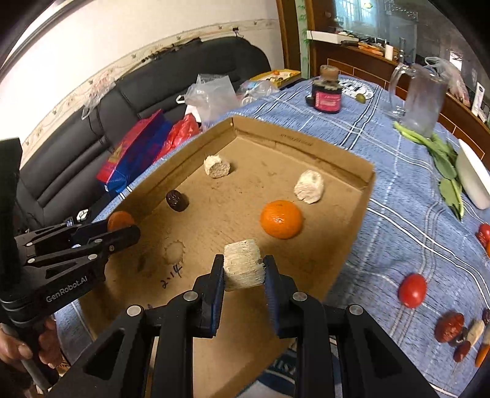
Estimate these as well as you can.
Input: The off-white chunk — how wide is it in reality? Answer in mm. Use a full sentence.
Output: The width across the off-white chunk works out to 23 millimeters.
